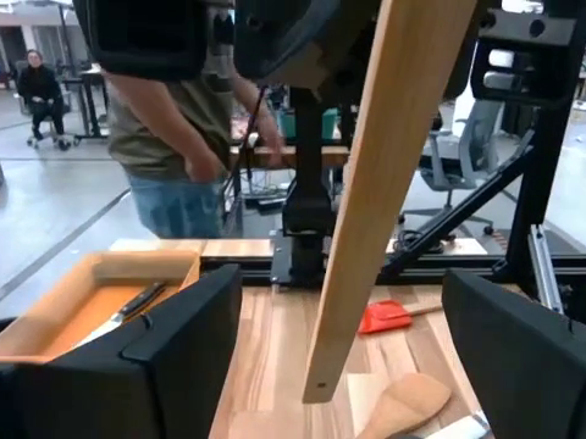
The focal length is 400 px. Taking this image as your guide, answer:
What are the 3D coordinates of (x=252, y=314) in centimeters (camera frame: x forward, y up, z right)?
(62.7, -15.0, -6.4)

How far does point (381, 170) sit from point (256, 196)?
9.815 ft

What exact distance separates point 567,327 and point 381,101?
0.058 metres

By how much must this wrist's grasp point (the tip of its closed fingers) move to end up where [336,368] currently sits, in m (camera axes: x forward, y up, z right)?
(0.049, -0.040, 0.003)

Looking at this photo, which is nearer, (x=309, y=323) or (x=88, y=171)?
(x=309, y=323)

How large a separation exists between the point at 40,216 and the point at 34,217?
5.2 cm

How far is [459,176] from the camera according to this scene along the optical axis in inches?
114.79

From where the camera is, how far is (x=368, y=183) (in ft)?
0.327

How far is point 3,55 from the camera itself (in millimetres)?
5115

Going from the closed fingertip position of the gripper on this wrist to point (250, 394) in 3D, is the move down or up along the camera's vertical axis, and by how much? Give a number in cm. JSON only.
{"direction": "down", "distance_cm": 19.0}

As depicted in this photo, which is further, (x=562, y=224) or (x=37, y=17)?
(x=37, y=17)

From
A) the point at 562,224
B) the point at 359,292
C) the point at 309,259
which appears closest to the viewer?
the point at 359,292

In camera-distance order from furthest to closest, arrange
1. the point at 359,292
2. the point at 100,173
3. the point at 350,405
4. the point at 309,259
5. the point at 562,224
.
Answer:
the point at 100,173, the point at 562,224, the point at 309,259, the point at 350,405, the point at 359,292

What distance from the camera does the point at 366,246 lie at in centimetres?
11.3

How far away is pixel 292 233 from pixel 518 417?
0.597 metres

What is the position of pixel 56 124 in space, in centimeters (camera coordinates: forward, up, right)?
(482.1, 113.0, -281.9)

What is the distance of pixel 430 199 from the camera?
321.3cm

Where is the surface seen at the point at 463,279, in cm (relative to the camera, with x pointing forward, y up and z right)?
(9.4, -1.5, 4.1)

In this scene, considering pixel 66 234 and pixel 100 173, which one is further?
pixel 100 173

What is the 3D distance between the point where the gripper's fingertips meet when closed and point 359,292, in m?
0.019

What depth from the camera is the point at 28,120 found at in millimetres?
5192

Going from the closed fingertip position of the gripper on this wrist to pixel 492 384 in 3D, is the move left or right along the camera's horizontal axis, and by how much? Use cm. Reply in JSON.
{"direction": "right", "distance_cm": 2.8}

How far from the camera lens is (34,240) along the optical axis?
2.942 m

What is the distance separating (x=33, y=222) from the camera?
324.8cm

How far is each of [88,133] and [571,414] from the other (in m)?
6.038

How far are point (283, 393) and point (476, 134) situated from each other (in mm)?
2739

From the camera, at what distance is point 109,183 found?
4.129 meters
